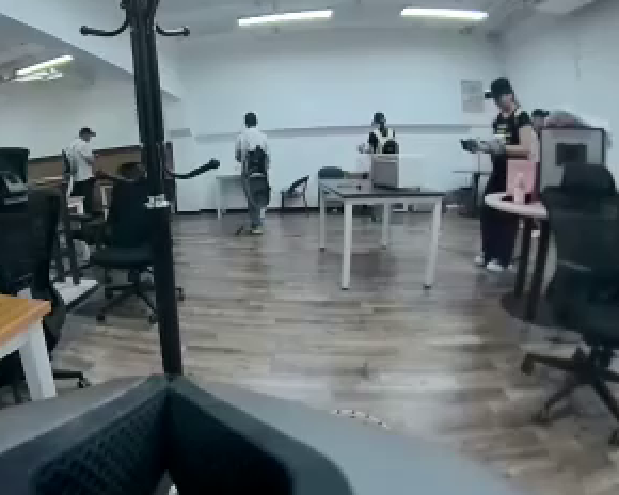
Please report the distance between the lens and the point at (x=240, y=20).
354.0 cm
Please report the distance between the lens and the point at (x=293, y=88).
517.6 cm
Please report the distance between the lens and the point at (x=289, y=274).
299.4 cm
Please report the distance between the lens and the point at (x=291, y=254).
351.5 cm
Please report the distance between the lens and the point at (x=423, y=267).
323.4 cm
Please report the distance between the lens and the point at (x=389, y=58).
517.7 cm
